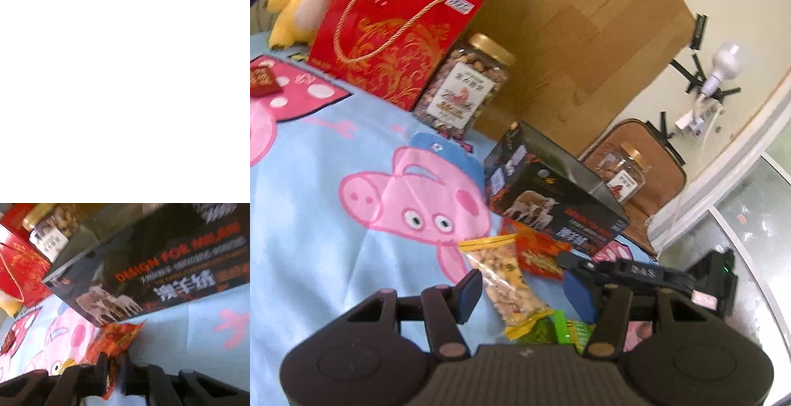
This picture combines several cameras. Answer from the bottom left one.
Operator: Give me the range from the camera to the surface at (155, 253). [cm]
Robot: 13.8 cm.
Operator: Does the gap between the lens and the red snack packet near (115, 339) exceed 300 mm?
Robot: No.
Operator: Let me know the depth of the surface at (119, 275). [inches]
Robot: 6.4 in.
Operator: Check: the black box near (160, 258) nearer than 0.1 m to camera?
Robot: No.
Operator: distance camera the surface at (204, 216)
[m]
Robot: 0.108 m.
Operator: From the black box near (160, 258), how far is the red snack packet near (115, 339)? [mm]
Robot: 73 mm.
